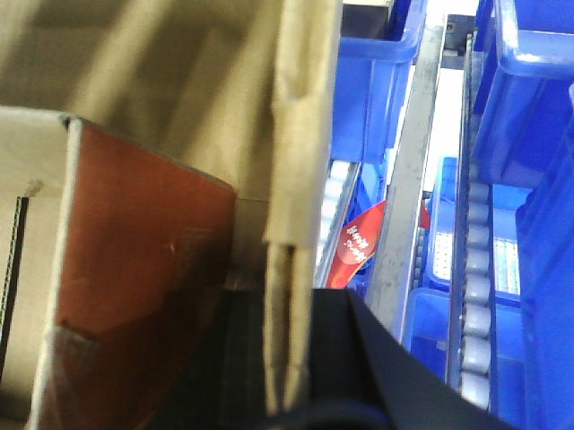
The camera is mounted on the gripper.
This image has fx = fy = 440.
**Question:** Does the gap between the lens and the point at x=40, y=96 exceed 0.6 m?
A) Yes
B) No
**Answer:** B)

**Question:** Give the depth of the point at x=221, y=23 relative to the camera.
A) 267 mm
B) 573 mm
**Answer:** A)

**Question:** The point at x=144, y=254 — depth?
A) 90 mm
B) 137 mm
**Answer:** B)

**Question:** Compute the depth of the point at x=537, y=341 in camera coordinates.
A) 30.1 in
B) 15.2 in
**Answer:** B)

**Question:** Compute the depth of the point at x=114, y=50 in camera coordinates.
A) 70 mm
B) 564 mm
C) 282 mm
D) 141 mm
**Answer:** C)

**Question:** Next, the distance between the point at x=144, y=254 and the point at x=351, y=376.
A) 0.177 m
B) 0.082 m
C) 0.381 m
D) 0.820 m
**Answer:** B)

